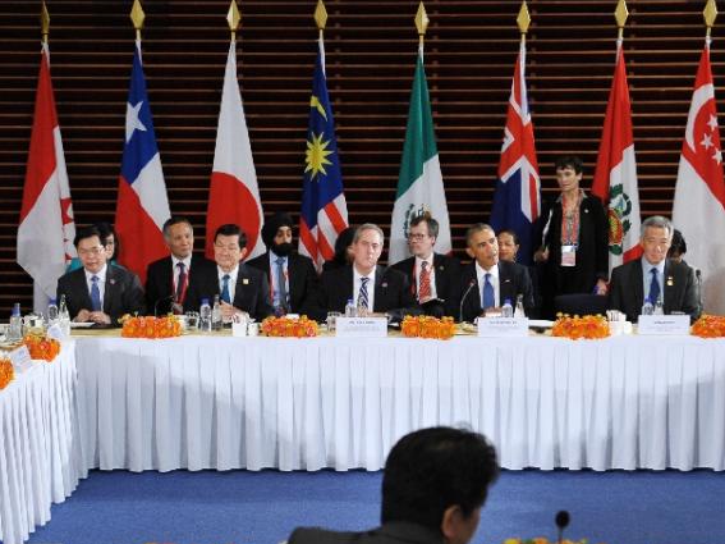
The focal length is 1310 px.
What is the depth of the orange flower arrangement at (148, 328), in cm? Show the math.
Endpoints: (120, 328), (183, 326)
True span ≈ 31.7 cm
Apparent span = sqrt((183 - 120)^2 + (328 - 326)^2) = 63 px
Depth = focal length * true span / apparent span = 1310 * 31.7 / 63 = 659.2 cm
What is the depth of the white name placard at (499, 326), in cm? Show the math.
Endpoints: (476, 326), (528, 325)
True span ≈ 26.3 cm
Apparent span = sqrt((528 - 476)^2 + (326 - 325)^2) = 52 px
Depth = focal length * true span / apparent span = 1310 * 26.3 / 52 = 662.6 cm
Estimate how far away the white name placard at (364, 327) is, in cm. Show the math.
Endpoints: (334, 326), (387, 326)
True span ≈ 26.9 cm
Apparent span = 387 - 334 = 53 px
Depth = focal length * true span / apparent span = 1310 * 26.9 / 53 = 664.9 cm
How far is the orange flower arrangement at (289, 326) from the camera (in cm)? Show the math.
Endpoints: (259, 327), (319, 327)
True span ≈ 30.2 cm
Apparent span = 319 - 259 = 60 px
Depth = focal length * true span / apparent span = 1310 * 30.2 / 60 = 659.4 cm
